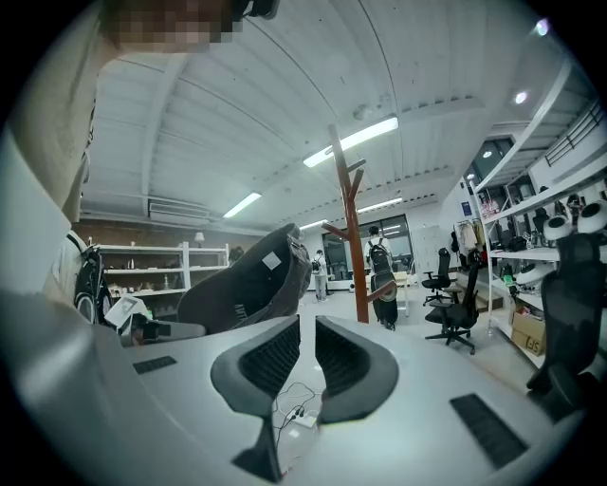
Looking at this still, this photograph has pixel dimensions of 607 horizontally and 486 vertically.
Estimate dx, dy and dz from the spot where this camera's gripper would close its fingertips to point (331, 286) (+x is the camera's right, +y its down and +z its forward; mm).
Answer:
(1020, 1601, 5683)

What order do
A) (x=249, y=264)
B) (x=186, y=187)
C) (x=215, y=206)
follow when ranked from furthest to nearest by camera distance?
(x=215, y=206) > (x=186, y=187) > (x=249, y=264)

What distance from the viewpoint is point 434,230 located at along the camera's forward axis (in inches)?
138.70

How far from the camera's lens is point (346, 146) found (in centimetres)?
141.3

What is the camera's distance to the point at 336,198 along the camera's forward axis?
3644mm

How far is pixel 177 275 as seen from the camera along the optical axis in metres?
2.528

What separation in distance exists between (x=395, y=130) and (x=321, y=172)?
4.525 ft

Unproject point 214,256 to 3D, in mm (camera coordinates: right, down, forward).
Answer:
(-2563, 285, 3566)

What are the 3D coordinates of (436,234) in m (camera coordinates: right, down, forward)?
(3.955, -0.354, 3.477)

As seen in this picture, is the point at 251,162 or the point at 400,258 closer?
the point at 251,162

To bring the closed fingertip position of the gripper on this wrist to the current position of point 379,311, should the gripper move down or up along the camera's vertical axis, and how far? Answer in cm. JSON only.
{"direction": "down", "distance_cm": 107.5}

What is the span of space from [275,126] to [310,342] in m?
3.092

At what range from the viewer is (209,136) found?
4.228ft

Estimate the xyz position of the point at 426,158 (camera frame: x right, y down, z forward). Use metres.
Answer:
(2.283, -1.679, 2.009)

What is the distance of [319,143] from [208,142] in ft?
4.894

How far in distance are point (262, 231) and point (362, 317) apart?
15.408ft

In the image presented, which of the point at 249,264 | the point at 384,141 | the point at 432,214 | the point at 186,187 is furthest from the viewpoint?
the point at 432,214

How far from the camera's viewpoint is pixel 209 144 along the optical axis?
55.60 inches

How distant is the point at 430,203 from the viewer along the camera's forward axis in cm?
383.8

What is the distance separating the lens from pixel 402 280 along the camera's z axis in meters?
2.396

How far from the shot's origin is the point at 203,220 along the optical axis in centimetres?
303.5

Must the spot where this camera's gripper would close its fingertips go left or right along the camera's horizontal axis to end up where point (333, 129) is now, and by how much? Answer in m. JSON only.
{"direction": "right", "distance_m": 0.097}

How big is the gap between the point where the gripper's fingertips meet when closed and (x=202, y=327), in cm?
18.8

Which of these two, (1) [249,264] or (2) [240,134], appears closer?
(1) [249,264]

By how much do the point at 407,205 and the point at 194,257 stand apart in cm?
659.9

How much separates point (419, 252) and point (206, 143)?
561.6 cm

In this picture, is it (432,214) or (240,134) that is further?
(432,214)
